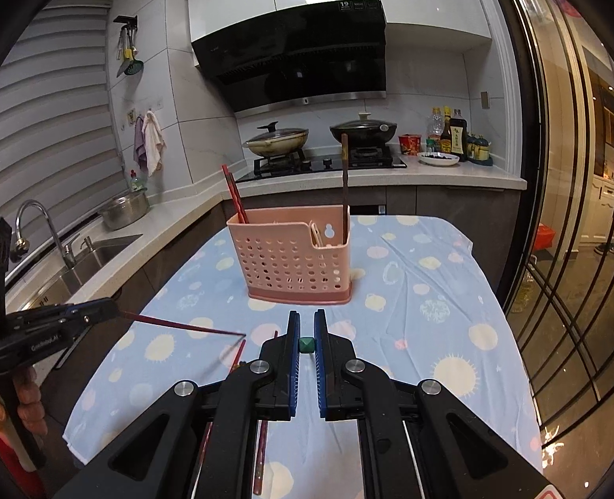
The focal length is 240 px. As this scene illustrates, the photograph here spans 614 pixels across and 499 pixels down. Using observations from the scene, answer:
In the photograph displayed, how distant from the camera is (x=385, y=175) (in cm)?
83.5

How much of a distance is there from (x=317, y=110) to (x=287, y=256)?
48.10 inches

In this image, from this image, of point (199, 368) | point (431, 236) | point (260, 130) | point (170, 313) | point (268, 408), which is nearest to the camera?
point (268, 408)

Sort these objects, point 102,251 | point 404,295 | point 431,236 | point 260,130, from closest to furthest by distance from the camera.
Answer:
1. point 404,295
2. point 431,236
3. point 102,251
4. point 260,130

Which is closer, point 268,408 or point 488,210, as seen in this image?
point 268,408

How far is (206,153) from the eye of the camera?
1.093 metres

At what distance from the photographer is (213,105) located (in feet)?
3.615

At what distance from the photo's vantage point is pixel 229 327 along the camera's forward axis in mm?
370

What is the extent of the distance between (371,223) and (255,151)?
75.5 centimetres

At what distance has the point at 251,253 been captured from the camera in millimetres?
380

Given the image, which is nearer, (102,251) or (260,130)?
(102,251)

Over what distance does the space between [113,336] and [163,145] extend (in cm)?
86.0

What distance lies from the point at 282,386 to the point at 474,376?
0.294m

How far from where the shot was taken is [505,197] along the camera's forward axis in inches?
29.58

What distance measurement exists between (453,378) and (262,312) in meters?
0.309

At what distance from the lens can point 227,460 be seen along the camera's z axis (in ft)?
0.116

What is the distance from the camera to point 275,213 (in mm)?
403

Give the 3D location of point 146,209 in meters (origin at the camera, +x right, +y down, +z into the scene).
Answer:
(-0.747, -0.196, 0.955)

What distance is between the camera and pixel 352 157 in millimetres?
1092

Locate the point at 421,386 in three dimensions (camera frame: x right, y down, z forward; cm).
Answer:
(3.4, 4.0, 5.8)

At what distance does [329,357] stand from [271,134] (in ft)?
3.848

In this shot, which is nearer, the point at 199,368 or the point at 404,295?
the point at 199,368

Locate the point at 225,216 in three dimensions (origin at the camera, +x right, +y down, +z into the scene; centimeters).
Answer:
(-36.6, -14.7, 104.8)
